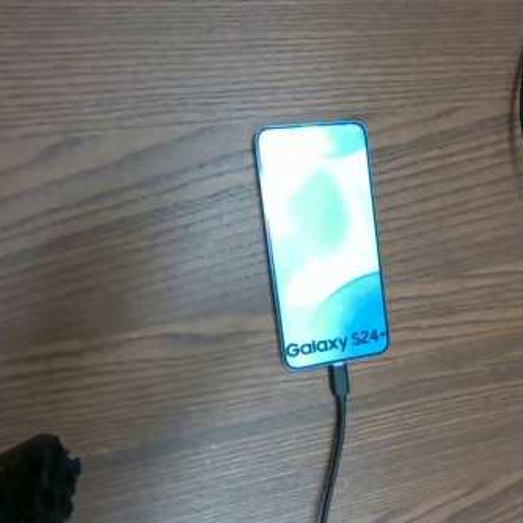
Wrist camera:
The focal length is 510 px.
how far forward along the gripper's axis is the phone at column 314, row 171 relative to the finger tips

259 mm.

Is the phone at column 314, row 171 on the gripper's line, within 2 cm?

Yes.

